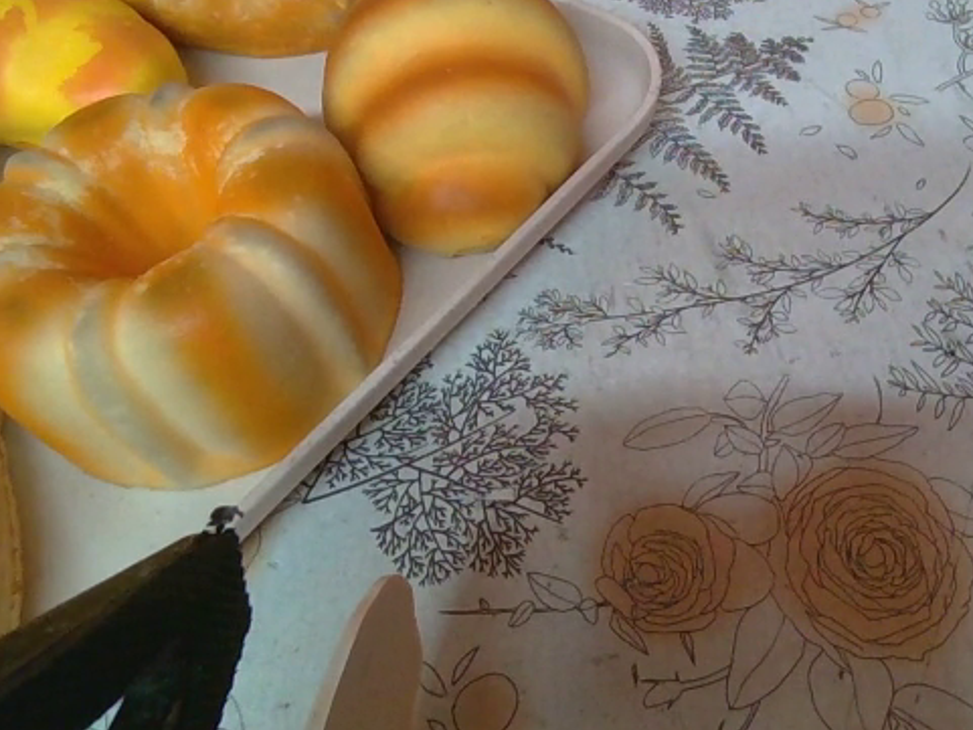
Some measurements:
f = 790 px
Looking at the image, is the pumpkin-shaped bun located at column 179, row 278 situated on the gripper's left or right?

Relative to the gripper, the pumpkin-shaped bun located at column 179, row 278 is on the left.

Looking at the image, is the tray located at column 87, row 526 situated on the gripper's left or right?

Relative to the gripper, the tray located at column 87, row 526 is on the left.

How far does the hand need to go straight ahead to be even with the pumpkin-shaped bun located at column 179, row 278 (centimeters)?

Only counting the approach direction, the pumpkin-shaped bun located at column 179, row 278 is forward of the fingertip plane by 6 centimeters.

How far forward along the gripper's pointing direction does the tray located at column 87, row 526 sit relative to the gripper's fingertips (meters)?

The remaining forward travel before the fingers are even with the tray located at column 87, row 526 is 0.06 meters.

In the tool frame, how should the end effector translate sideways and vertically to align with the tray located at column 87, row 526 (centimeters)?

In the gripper's own frame, pointing the fingers straight at the tray located at column 87, row 526 calls for a shift of 11 centimeters to the left and 5 centimeters down.

